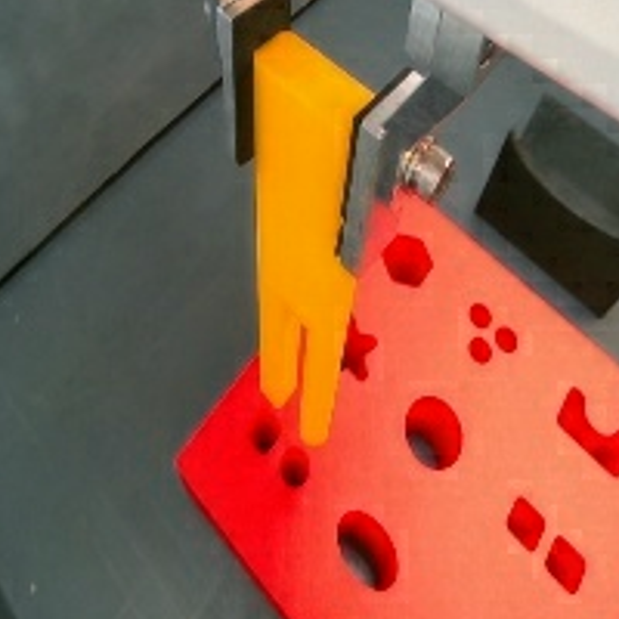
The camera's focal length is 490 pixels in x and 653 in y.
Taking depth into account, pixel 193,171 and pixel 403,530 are 28.6 centimeters apart.
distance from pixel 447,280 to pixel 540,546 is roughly 13.6 centimeters
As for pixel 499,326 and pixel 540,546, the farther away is pixel 499,326.
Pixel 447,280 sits 34.7 centimeters from the camera.
